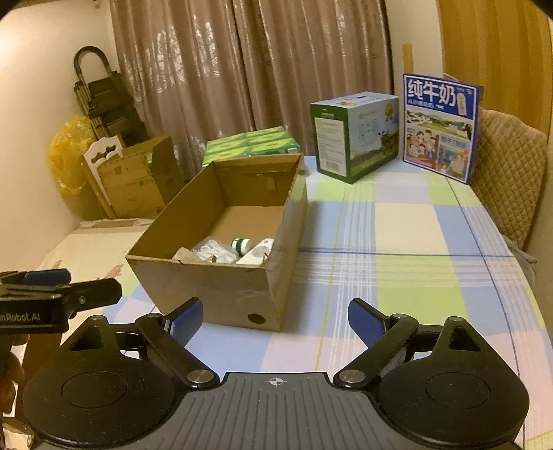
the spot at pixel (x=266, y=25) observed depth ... 44 in
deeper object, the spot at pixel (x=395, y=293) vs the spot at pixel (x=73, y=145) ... the spot at pixel (x=73, y=145)
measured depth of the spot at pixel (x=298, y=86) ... 56 in
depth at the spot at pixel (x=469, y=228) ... 17 in
